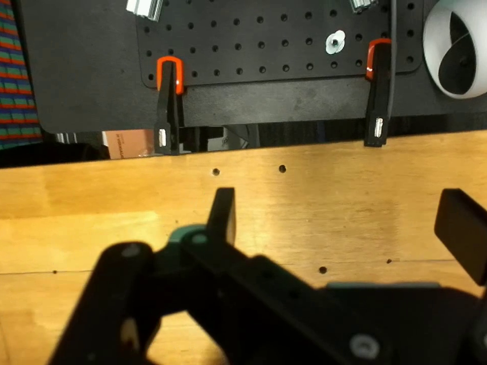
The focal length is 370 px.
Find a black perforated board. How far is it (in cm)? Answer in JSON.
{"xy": [210, 32], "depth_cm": 45.6}
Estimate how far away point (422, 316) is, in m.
0.085
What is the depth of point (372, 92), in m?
0.433
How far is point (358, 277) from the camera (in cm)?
45.6
